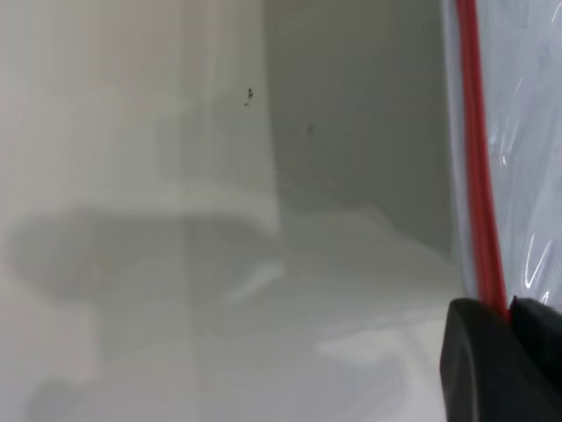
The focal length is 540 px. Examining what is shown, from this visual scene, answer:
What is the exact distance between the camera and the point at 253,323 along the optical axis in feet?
0.758

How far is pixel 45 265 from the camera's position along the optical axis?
0.687 ft

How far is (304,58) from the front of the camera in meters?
0.240

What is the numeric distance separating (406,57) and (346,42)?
30 mm

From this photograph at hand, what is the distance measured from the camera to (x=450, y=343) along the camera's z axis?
122 mm

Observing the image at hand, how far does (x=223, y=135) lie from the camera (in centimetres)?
23.0

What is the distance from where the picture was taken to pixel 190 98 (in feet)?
0.744

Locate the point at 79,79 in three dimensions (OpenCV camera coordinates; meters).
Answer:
(-0.082, -0.055, 0.215)

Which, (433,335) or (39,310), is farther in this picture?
(433,335)

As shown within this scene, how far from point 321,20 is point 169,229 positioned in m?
0.115

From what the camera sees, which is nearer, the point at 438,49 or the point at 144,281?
the point at 144,281

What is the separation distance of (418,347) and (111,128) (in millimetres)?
167

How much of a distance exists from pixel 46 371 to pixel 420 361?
0.161 metres

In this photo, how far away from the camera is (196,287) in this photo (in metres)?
0.225

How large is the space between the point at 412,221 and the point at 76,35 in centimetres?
16.5

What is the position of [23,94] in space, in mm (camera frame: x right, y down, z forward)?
(-102, -47, 209)

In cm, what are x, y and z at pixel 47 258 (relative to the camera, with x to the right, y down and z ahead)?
(-9.2, 1.6, 21.0)

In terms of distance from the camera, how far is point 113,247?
0.710 ft

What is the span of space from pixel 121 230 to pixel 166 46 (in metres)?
0.079

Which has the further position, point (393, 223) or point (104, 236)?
point (393, 223)

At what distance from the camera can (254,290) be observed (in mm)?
232
